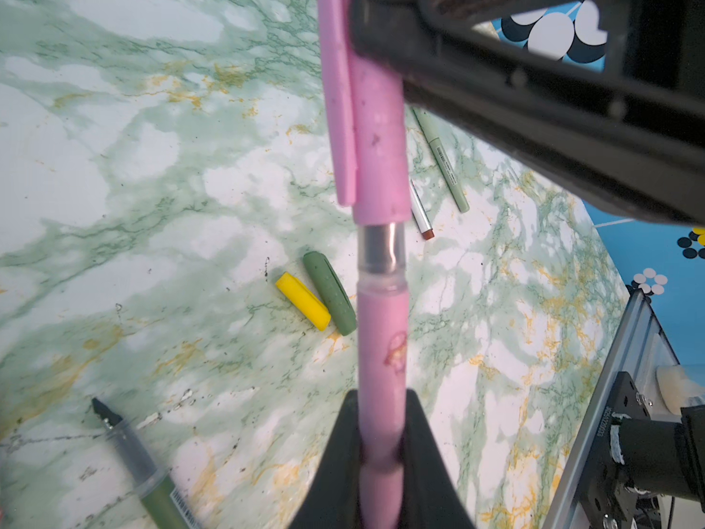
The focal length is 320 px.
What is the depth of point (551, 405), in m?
0.326
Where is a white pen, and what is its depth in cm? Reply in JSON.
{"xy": [421, 210], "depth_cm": 29.4}
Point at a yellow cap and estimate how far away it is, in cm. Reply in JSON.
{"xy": [291, 285], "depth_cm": 20.0}
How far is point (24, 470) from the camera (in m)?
0.126
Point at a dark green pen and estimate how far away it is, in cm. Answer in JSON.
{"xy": [157, 492], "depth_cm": 13.8}
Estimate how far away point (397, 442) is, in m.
0.073
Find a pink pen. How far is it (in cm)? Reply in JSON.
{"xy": [364, 91], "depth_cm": 6.0}
